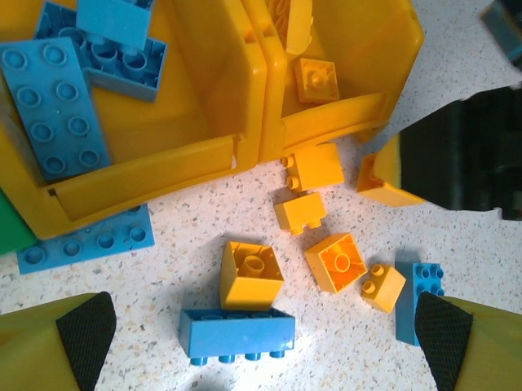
<question>How far off is the blue brick at pixel (x=44, y=76) from whoever took this picture (centimetres)? Reply in plain English.</question>
<answer>The estimated depth of the blue brick at pixel (x=44, y=76) from the camera is 14.6 centimeters.</answer>
<question>Can you tell whether the yellow lego at pixel (x=250, y=280) is broader than 9 centimeters? (yes/no)</question>
<answer>No.</answer>
<question>Depth of the blue lego at pixel (x=124, y=232) from the viewer (centimetres)? Reply in plain English.</question>
<answer>From the lens, the blue lego at pixel (x=124, y=232) is about 17.2 centimeters away.</answer>
<question>Tell me the distance between the camera and the yellow lego at pixel (x=250, y=280). Answer in centimetres. Reply in plain English.</question>
<answer>The distance from the camera to the yellow lego at pixel (x=250, y=280) is 18.5 centimeters.</answer>
